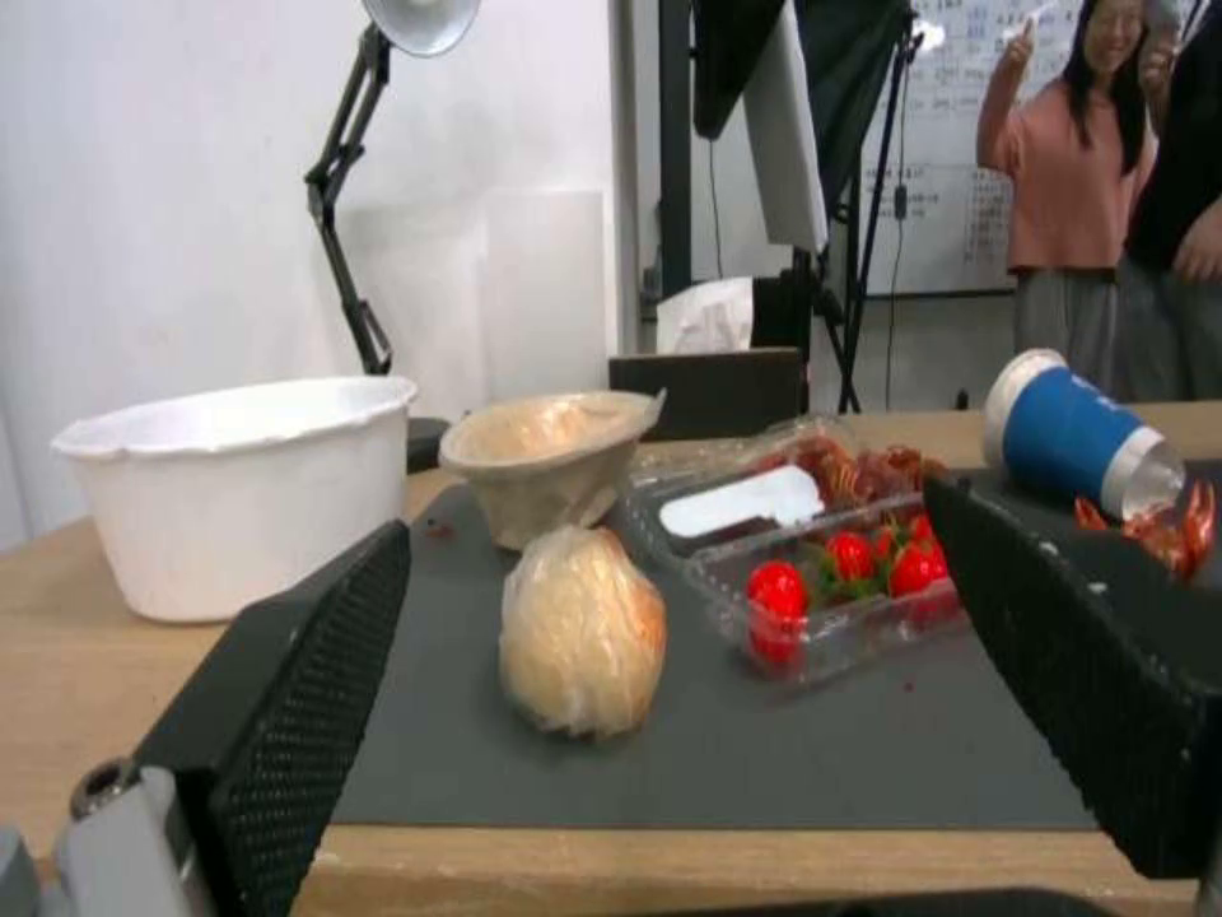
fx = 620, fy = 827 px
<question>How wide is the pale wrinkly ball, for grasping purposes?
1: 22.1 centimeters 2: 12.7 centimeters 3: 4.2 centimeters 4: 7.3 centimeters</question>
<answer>4: 7.3 centimeters</answer>
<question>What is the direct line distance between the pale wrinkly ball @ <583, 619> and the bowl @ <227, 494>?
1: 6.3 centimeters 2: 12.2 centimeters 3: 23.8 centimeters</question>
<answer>3: 23.8 centimeters</answer>
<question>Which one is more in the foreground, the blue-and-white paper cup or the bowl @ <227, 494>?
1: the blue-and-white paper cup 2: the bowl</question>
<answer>2: the bowl</answer>
